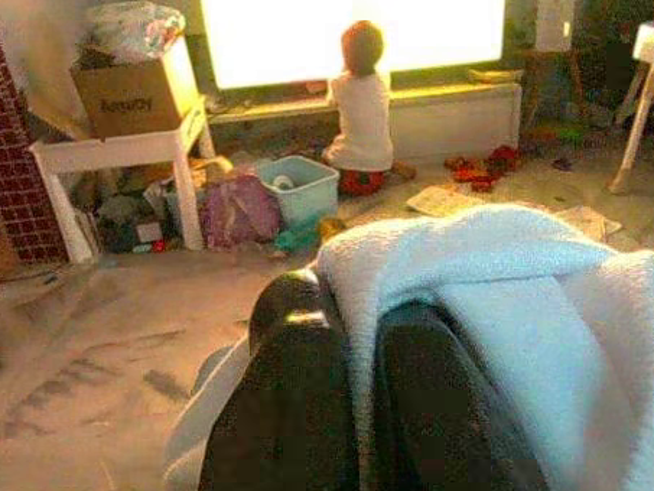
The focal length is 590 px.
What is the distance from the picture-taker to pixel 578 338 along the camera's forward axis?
8.6 cm

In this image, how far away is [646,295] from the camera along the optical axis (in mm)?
86

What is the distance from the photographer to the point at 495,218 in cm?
9.8

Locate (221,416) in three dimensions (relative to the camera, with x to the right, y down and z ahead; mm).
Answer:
(-12, 20, 66)

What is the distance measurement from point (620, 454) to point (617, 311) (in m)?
0.023

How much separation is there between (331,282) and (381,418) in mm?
25

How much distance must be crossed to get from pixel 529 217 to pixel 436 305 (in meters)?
0.026

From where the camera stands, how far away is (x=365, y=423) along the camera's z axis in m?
0.072

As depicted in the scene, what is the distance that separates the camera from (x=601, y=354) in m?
0.084

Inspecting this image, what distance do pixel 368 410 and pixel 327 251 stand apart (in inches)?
1.17

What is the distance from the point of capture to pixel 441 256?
88 mm

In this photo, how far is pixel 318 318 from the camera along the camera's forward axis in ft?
0.242

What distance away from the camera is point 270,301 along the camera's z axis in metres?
0.082

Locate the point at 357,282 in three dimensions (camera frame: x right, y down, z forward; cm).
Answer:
(0.4, 0.5, 8.3)

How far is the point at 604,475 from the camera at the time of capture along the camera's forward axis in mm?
71

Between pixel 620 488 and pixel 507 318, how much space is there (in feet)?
0.085

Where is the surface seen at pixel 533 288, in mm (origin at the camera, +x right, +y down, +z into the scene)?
(32, 7, 91)
